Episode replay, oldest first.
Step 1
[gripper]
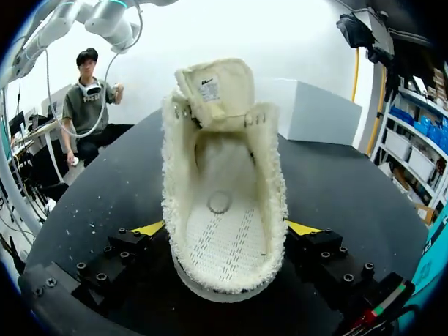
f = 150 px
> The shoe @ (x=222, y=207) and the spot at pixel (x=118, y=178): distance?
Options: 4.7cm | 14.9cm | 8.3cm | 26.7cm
14.9cm
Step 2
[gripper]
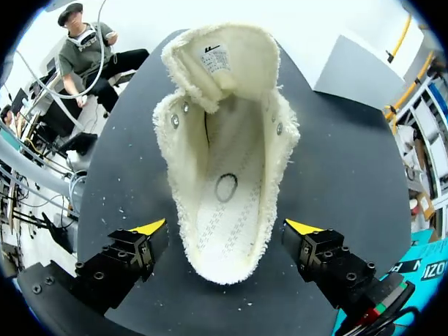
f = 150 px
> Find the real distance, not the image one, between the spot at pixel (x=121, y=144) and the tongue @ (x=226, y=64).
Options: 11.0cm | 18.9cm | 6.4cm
18.9cm
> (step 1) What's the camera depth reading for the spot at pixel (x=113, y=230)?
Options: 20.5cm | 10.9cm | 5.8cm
10.9cm
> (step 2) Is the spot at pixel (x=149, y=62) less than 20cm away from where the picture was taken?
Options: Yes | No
No
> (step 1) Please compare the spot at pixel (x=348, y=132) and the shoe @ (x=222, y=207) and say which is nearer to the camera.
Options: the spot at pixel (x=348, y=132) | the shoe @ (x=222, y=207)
the shoe @ (x=222, y=207)
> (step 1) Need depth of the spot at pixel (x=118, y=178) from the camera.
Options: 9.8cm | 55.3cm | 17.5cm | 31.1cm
17.5cm
